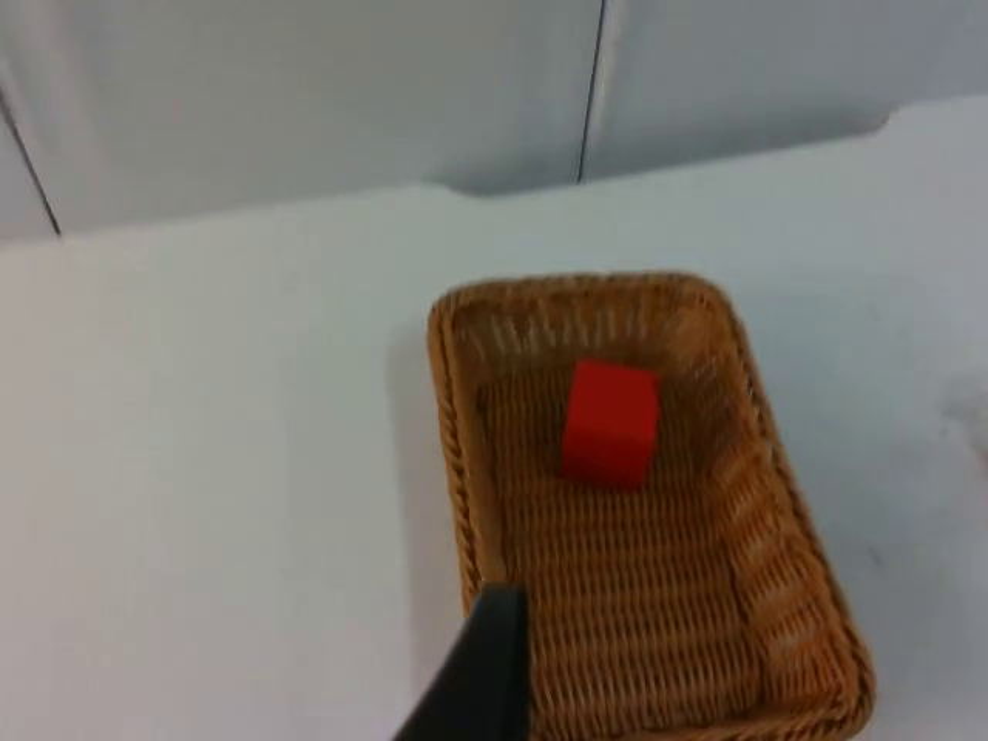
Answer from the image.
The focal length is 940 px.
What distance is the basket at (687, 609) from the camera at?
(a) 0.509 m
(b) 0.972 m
a
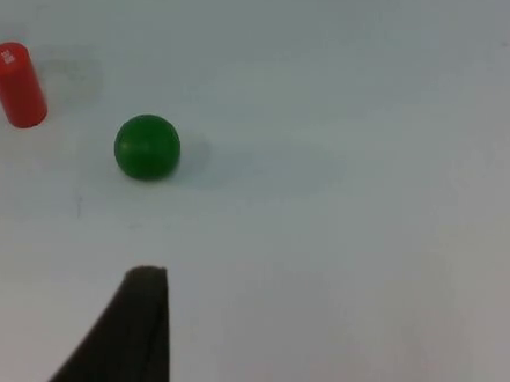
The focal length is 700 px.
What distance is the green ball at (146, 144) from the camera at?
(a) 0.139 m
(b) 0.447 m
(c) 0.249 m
b
